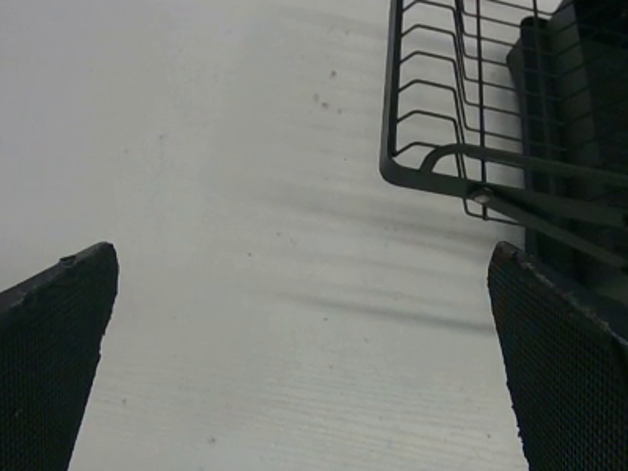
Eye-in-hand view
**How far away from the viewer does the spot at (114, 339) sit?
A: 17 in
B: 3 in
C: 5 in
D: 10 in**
A

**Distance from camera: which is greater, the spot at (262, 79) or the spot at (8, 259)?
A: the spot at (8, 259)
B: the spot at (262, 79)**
B

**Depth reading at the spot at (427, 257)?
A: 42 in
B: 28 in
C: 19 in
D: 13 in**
C

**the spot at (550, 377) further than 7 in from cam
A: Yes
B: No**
B

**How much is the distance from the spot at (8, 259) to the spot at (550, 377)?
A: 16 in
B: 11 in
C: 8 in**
A

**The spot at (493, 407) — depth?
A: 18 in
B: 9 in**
A

